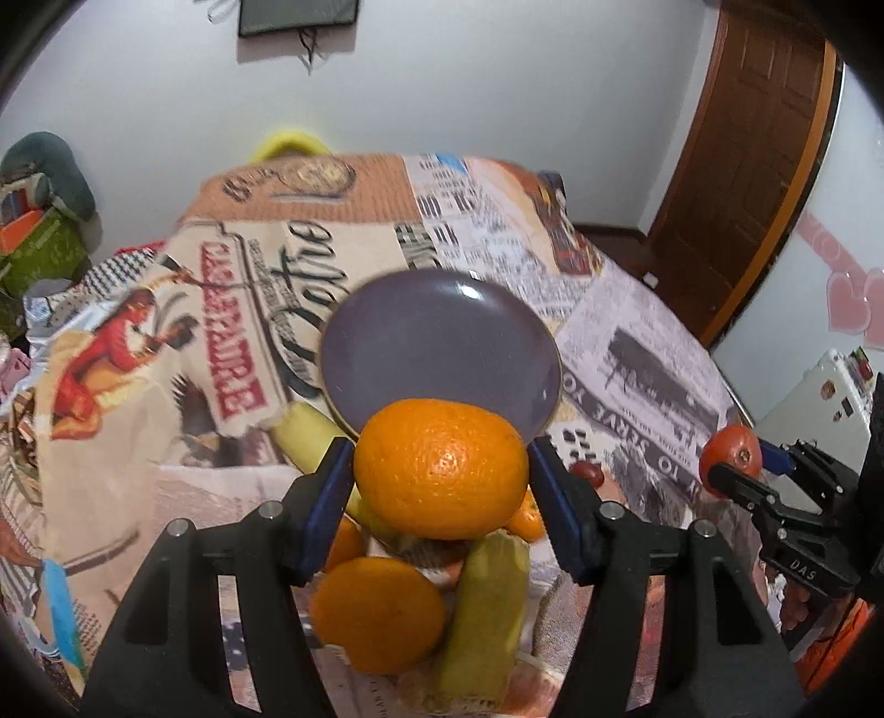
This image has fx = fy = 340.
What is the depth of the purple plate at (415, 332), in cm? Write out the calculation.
Real size ≈ 19.3 cm
Opposite edges: (319, 348), (560, 358)
Size in the image = √((560 − 319)² + (358 − 348)²) = 241 px
Depth = focal length × real size ÷ size in the image = 340 × 19.3 ÷ 241 = 27.2 cm
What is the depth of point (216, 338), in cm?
24.3
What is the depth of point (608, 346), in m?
0.32
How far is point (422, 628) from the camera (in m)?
0.11
